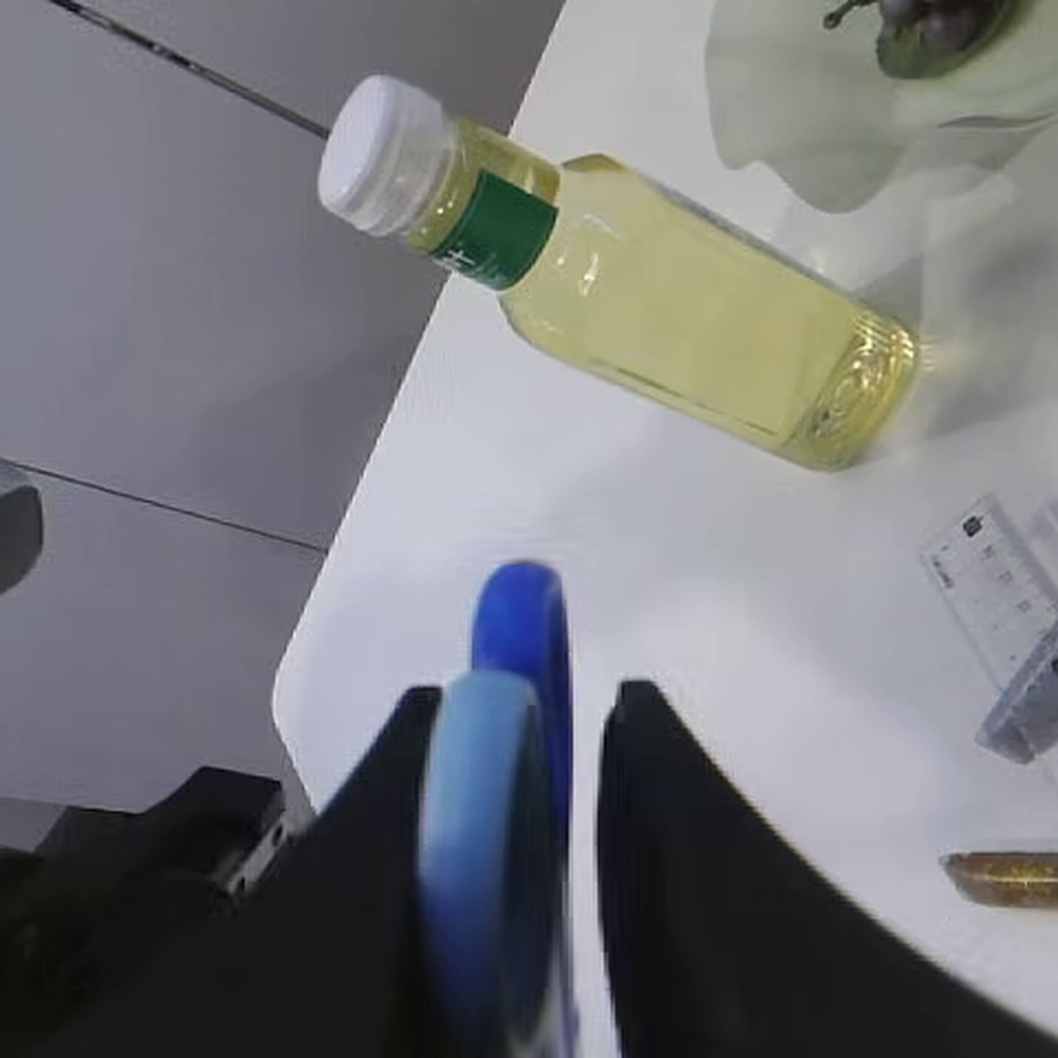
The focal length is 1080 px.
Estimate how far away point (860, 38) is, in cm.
43.0
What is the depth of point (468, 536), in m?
0.612
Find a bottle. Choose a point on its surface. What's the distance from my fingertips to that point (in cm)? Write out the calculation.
Where the fingertips would meet: at (520, 714), depth: about 12.1 cm
Bottle: at (611, 274), depth: about 32.2 cm
Ahead = object depth - fingertip depth = 32.2 - 12.1 = 20.1 cm
Right of the fingertips: about 2.5 cm
Down from the fingertips: about -8.9 cm
Distance = sqrt(ahead^2 + right^2 + down^2) = sqrt(20.1^2 + 2.5^2 + (-8.9)^2) = 22.1 cm
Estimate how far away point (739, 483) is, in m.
0.437
